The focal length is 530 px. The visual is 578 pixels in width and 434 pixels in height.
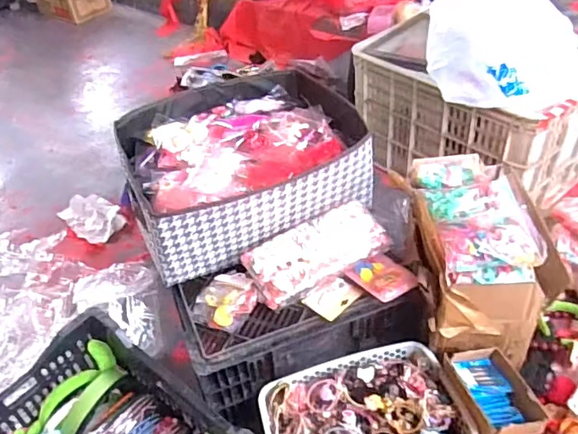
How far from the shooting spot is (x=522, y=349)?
0.86 metres

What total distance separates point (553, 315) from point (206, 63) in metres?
1.47

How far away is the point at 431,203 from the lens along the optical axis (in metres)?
0.88

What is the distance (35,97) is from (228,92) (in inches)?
48.36

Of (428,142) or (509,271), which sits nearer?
(509,271)

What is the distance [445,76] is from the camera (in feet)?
3.47

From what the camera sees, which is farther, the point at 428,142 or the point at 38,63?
the point at 38,63

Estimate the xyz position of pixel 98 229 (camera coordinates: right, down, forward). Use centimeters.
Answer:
(-48.6, 3.1, 131.9)

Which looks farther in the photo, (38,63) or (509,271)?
(38,63)

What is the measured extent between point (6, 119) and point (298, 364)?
152.5cm

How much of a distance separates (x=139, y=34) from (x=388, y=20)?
3.775 feet

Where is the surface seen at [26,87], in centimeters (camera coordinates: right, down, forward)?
(-104.1, -51.2, 203.3)

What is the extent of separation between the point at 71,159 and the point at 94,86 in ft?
1.73

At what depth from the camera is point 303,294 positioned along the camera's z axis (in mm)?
850

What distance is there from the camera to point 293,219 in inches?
35.67

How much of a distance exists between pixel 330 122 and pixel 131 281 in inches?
18.38

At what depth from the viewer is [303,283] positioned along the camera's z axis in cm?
83.0

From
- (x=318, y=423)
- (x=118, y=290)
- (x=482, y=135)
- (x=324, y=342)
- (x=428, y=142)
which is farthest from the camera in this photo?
(x=428, y=142)

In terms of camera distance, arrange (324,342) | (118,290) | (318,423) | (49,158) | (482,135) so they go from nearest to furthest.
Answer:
(318,423) → (324,342) → (118,290) → (482,135) → (49,158)

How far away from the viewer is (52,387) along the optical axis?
792 millimetres

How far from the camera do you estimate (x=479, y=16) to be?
1.03 meters

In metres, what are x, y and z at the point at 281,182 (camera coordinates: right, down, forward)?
(-0.012, -0.054, 0.830)

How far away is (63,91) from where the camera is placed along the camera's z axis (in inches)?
78.77
